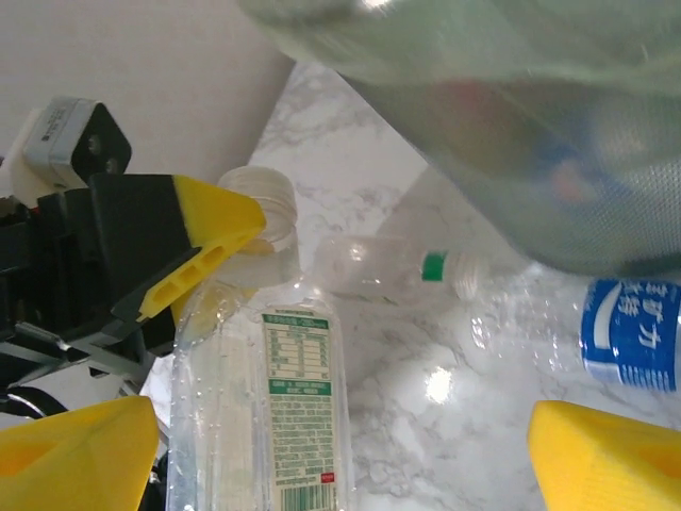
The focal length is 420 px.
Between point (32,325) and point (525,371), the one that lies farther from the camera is point (525,371).
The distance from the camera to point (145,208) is 16.0 cm.
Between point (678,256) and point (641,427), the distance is 23.2 cm.
